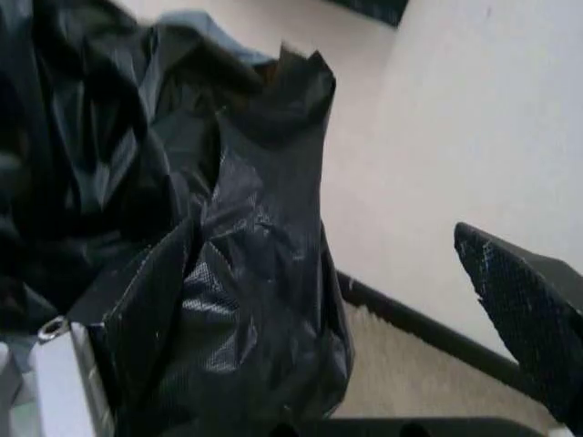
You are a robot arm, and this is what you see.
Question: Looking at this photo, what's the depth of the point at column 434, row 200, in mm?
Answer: Roughly 444 mm from the viewpoint.

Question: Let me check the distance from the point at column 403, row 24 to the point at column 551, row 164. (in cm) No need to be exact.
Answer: Just about 23 cm.

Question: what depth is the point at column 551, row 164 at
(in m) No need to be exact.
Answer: Close to 0.37 m.

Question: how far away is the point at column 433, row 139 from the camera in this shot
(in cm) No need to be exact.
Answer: Depth: 40 cm.

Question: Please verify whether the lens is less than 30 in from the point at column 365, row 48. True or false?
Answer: True.

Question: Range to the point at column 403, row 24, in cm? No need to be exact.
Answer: It's about 35 cm away.

